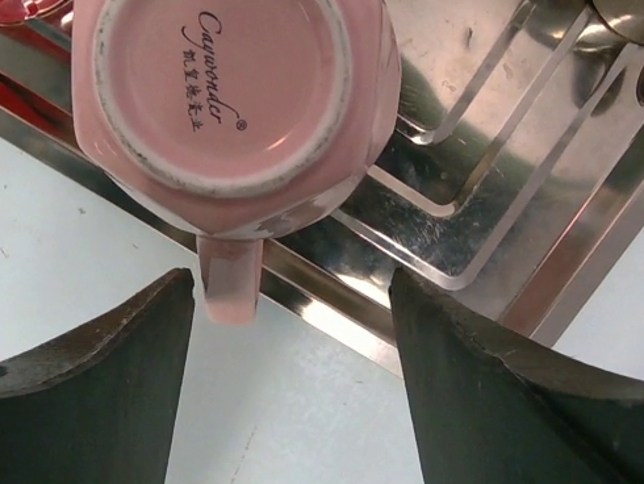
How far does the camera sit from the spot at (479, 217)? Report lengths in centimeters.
21.8 centimetres.
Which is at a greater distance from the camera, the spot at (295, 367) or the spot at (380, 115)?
The spot at (295, 367).
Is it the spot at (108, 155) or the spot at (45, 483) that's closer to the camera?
The spot at (45, 483).
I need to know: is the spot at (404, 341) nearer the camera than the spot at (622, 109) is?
Yep.
